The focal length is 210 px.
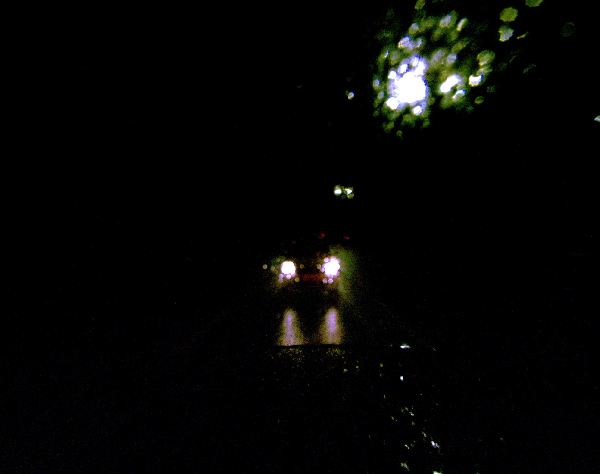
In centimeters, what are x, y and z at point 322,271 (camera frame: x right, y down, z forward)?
(56, 85, 566)

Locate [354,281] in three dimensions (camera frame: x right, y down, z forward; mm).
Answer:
(1882, 1493, 7507)

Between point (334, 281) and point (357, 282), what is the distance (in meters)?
2.13

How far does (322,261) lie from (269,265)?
6.92 metres

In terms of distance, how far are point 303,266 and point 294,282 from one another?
50 centimetres

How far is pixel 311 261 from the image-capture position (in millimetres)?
5342

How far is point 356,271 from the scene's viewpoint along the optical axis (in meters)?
9.43

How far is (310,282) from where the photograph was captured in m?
5.37

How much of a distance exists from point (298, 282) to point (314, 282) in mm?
419

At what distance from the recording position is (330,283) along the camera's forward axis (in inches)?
214

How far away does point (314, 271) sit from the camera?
5.48 m

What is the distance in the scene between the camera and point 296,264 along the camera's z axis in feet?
19.6

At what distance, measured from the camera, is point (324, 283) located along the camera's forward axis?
5411 millimetres

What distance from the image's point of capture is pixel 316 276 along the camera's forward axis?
5.38m

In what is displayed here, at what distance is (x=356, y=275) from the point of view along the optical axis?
8433 mm

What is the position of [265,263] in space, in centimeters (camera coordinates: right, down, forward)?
(-224, 148, 1322)
